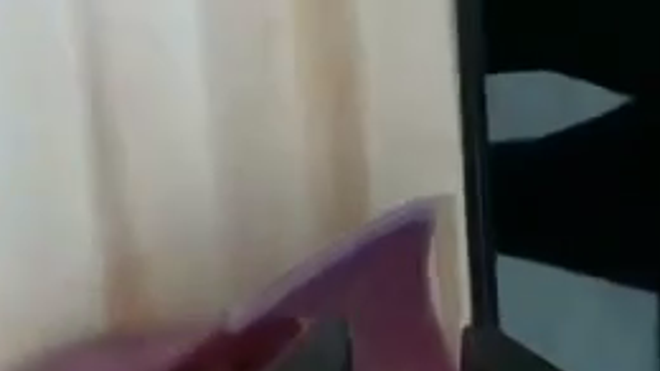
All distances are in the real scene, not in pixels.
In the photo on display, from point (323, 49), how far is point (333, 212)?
67 millimetres

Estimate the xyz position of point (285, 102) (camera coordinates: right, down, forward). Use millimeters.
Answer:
(-18, -33, 329)

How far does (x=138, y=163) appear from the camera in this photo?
28.7 centimetres

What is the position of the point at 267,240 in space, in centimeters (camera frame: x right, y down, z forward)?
(-2.4, 2.2, 32.2)

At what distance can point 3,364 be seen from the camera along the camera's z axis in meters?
0.256

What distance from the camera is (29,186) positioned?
26.2 centimetres

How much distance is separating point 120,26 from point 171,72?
0.024 metres

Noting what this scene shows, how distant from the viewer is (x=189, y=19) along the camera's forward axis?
0.989 feet

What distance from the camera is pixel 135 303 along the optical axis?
0.286m

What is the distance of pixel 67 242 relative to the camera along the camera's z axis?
27.0 centimetres

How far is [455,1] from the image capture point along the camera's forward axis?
39.5 centimetres

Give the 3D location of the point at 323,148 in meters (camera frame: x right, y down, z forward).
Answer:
(-0.003, -0.015, 0.341)

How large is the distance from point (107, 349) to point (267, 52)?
0.128 meters

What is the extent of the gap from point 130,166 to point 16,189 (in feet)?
0.132

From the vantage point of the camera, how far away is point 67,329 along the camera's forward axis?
0.269 meters

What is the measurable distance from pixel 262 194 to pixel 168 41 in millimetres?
68

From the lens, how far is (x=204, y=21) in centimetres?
30.6

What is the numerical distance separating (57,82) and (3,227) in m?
0.050
